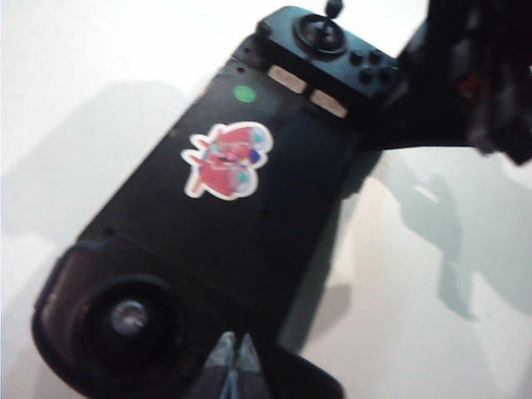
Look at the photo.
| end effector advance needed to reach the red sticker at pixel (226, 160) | 8.6 cm. |
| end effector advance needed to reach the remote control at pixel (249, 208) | 7.0 cm. |
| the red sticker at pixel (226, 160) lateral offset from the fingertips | Left: 1.2 cm. |
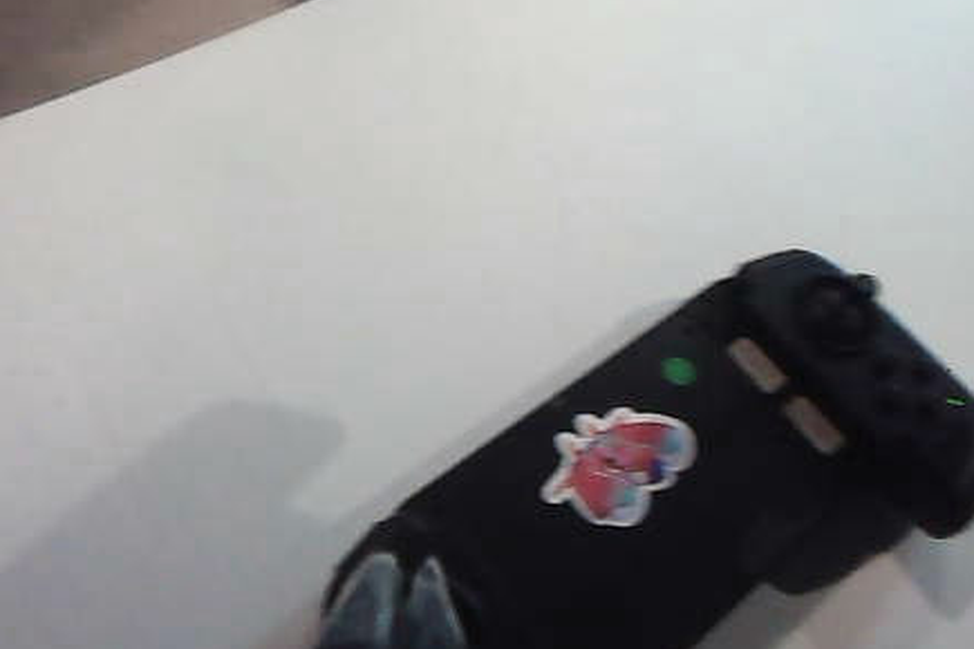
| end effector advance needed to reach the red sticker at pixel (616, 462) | 16.8 cm. |
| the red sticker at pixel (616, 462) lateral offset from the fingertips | Right: 4.3 cm. |
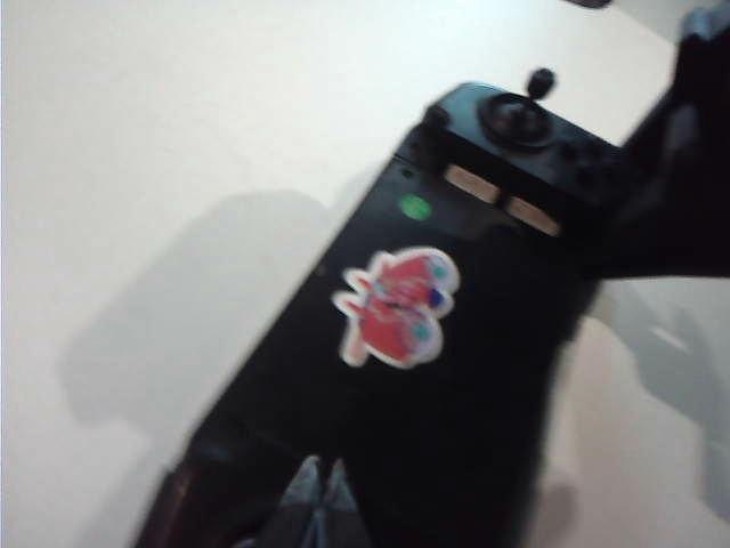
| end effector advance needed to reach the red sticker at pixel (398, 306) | 6.5 cm. |
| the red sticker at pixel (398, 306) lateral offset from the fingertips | Right: 1.6 cm. |
